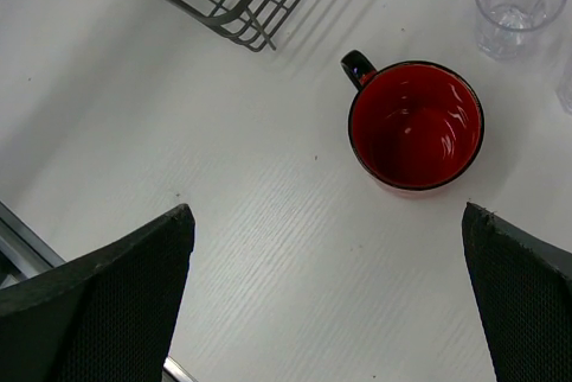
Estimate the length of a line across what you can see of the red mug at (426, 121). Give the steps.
True size ≈ 8.7 cm
Opposite edges: (348, 121), (483, 121)
Apparent size = 483 − 348 = 135 px
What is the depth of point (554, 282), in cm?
8.7
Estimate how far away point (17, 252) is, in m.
0.426
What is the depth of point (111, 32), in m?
0.461
